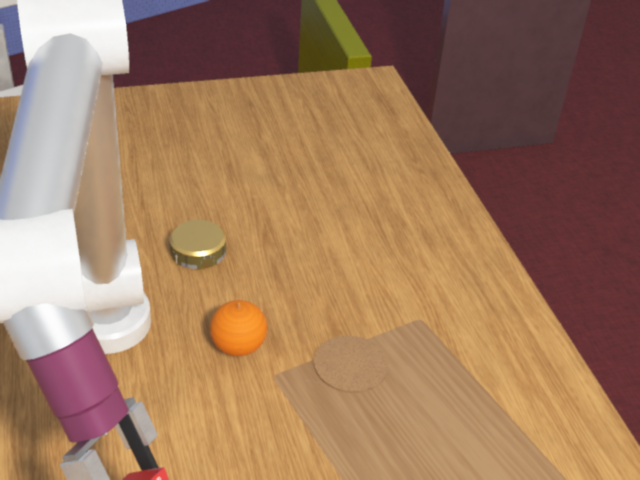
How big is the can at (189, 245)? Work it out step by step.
Physical size ≈ 8.1 cm
Edges: (170, 245), (225, 245)
Size in pixels = 225 − 170 = 55 px
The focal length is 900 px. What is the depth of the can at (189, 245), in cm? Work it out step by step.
Depth = focal length × physical size / size in pixels = 900 × 8.1 / 55 = 132.5 cm
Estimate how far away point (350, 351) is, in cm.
123.8
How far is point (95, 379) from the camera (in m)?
0.765
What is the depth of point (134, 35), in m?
3.619
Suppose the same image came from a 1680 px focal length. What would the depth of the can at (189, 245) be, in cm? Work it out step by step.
Depth = focal length × physical size / size in pixels = 1680 × 8.1 / 55 = 247.4 cm
